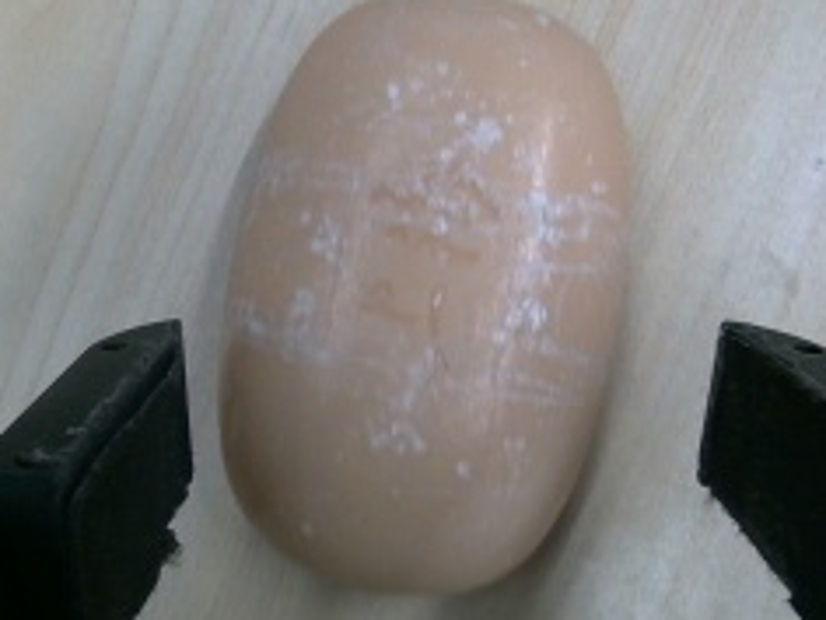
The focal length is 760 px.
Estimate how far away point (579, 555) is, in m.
0.127
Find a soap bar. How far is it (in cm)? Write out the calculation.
Pixel: (425, 299)
Opposite edges: (228, 266), (620, 315)
Apparent span = √((620 - 228)² + (315 - 266)²) = 395 px
Real span ≈ 5.8 cm
Distance from the camera = focal length × real span / apparent span = 760 × 5.8 / 395 = 11.2 cm
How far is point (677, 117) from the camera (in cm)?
13.1
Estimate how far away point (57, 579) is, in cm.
6.7
